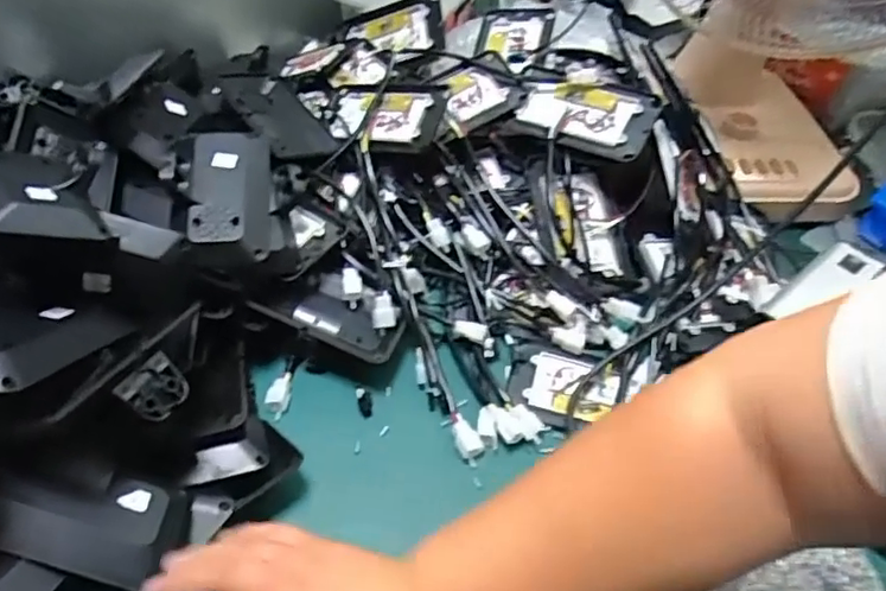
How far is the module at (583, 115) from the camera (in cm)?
72.1
